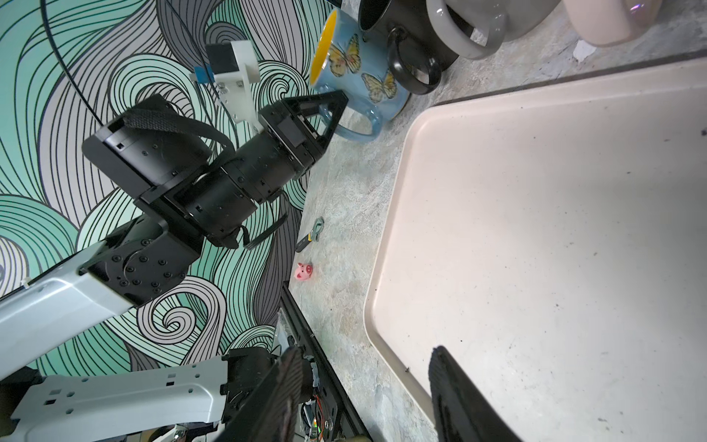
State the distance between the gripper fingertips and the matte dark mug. 0.268 m
